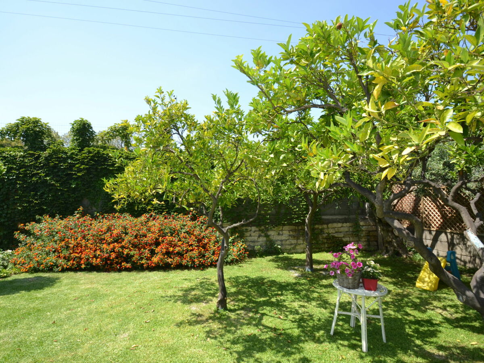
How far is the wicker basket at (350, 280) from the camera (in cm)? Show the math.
Edges: (336, 280), (360, 279)
Actual size ≈ 32.4 cm
Size in the image = √((360 - 336)² + (280 - 279)²) = 24 px
Focal length ≈ 270 px
Distance = focal length · actual size / size in the image = 270 · 32.4 / 24 = 364.5 cm
